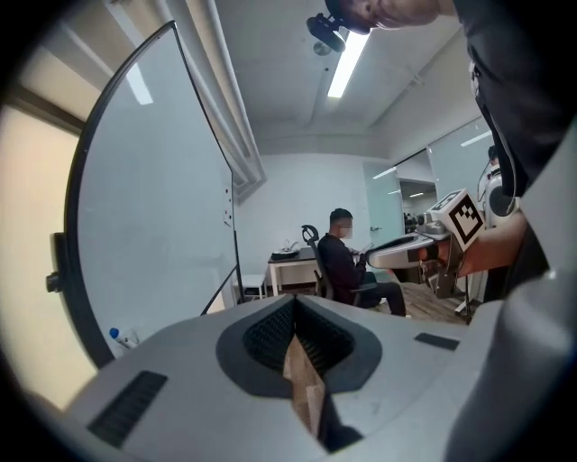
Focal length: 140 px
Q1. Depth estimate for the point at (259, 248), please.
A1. ~2.35 metres.

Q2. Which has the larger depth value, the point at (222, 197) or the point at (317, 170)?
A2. The point at (317, 170).

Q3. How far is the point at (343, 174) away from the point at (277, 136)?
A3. ~1.52 metres.

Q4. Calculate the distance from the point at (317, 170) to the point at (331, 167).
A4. ~0.29 metres.

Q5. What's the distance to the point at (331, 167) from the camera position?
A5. ~2.45 metres.

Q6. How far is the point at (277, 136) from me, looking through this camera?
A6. ~2.42 metres.

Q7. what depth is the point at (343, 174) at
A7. ~2.47 metres.

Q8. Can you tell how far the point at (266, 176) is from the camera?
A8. ~2.26 metres.

